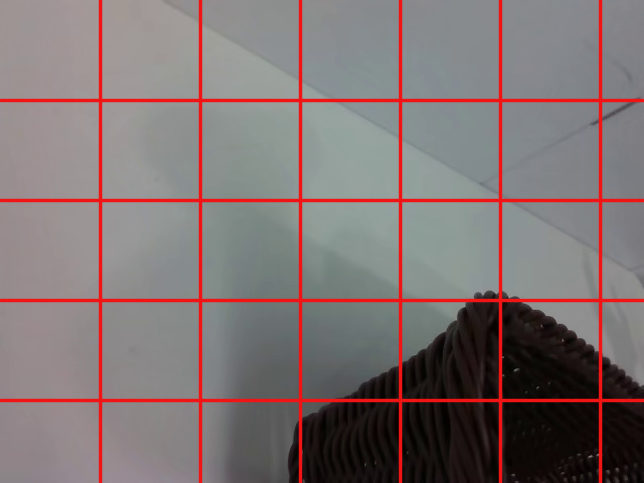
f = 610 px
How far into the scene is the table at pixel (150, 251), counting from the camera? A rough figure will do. Roughly 30cm.
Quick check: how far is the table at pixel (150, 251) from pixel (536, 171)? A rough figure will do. Roughly 40cm.
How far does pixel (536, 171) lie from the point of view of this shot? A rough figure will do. Roughly 57cm.
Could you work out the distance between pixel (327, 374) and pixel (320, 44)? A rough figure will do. Roughly 23cm.
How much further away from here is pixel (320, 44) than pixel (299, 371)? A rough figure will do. Roughly 10cm.
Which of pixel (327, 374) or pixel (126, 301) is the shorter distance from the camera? Pixel (126, 301).
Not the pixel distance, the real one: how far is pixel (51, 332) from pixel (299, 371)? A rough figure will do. Roughly 13cm.
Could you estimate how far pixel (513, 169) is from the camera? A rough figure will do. Roughly 57cm.
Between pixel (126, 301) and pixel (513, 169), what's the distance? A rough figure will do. Roughly 40cm.
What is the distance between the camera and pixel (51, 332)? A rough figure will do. Roughly 25cm.
